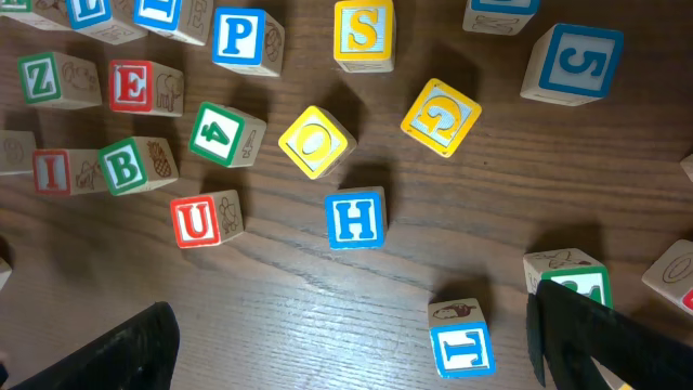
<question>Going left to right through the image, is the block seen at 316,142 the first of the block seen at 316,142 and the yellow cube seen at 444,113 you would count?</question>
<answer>Yes.</answer>
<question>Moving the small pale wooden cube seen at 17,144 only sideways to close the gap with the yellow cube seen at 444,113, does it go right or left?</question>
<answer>Right.</answer>
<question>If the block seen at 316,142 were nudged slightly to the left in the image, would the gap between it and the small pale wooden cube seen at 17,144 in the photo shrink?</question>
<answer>Yes.</answer>
